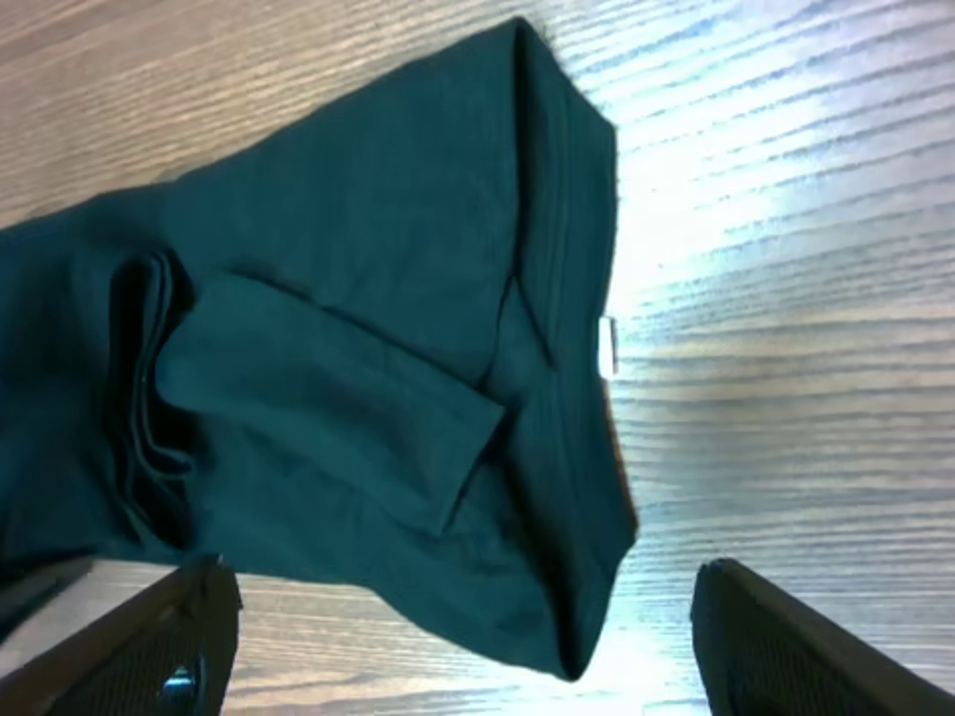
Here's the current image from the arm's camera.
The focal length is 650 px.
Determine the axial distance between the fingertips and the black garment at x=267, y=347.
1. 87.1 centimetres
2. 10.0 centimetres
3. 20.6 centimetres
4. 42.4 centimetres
3. 20.6 centimetres
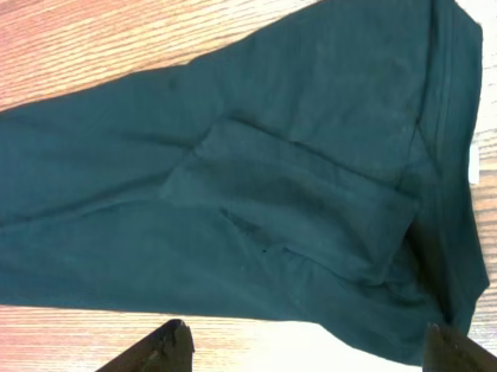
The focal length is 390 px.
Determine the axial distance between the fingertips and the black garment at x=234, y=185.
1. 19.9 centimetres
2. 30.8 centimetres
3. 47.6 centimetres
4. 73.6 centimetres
1. 19.9 centimetres
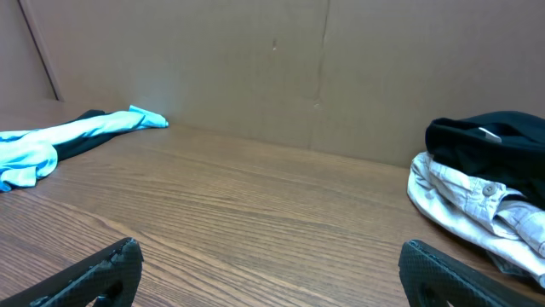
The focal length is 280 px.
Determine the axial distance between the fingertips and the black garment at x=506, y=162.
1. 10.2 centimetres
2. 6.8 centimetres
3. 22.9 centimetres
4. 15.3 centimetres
3. 22.9 centimetres
